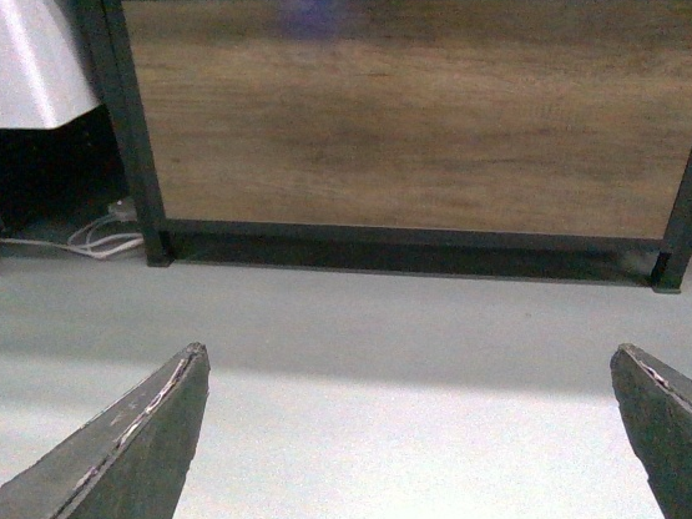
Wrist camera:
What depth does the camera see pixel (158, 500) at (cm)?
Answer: Approximately 8 centimeters.
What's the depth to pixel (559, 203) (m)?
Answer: Pixel (559, 203) sits about 0.91 meters away.
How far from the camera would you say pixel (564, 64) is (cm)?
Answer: It's about 78 centimeters away.
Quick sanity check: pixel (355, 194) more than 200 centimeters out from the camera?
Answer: no
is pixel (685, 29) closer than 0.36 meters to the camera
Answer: no
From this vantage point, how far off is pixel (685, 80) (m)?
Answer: Pixel (685, 80) sits about 0.77 meters away.
